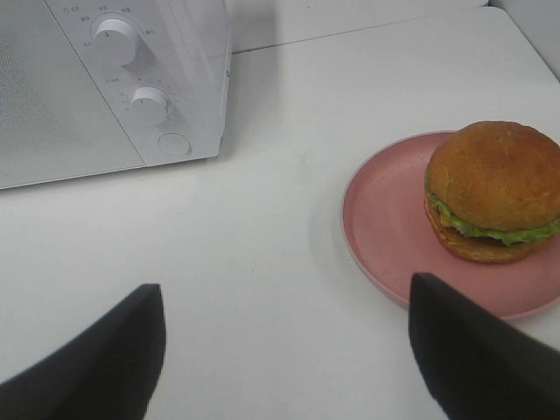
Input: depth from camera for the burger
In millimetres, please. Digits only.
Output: 326
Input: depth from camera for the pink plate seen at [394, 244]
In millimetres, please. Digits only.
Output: 414
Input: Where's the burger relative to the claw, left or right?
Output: right
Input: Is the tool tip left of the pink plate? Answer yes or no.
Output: Yes.
